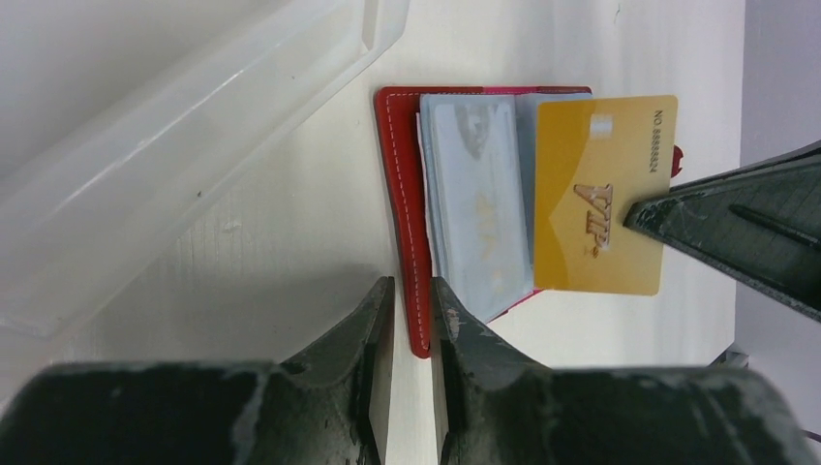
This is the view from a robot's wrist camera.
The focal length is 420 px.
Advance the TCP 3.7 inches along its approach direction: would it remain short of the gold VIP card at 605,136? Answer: nope
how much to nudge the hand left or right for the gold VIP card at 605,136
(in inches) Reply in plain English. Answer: Maybe 3.1 inches right.
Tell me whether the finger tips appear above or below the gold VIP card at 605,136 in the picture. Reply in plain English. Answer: The finger tips appear below the gold VIP card at 605,136 in the picture.
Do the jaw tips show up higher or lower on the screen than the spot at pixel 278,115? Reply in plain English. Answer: The jaw tips are lower in the image.
